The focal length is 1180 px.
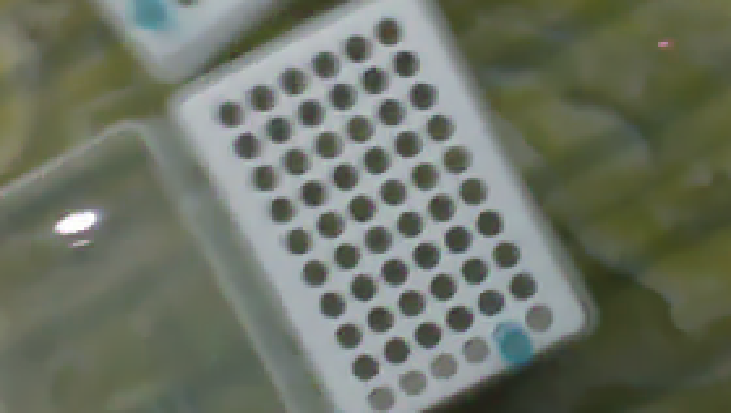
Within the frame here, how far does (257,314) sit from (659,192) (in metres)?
0.14

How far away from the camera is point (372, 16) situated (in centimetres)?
33.5

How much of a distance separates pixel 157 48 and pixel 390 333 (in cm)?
10.4

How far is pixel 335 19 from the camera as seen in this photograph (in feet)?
1.10

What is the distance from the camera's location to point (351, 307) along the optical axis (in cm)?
33.6

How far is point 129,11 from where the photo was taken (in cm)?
32.9

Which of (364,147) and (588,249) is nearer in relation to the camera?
(364,147)

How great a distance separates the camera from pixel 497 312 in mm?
340

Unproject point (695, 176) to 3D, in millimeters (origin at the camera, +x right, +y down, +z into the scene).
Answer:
(111, -10, 398)

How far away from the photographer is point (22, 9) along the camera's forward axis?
0.39m

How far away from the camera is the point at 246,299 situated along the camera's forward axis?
40.0 centimetres

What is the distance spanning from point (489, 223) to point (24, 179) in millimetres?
159

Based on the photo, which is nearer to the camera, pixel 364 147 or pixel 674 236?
pixel 364 147

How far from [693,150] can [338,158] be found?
13.3 centimetres

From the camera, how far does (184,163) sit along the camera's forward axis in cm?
39.3

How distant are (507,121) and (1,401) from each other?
0.638 ft

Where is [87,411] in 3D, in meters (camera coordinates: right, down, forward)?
(-0.094, 0.069, 0.404)

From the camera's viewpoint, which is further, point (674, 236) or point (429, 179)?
point (674, 236)

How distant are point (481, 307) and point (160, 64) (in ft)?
0.38

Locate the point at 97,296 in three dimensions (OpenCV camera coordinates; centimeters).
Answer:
(-9.0, 3.0, 39.9)

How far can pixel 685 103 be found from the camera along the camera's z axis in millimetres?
395
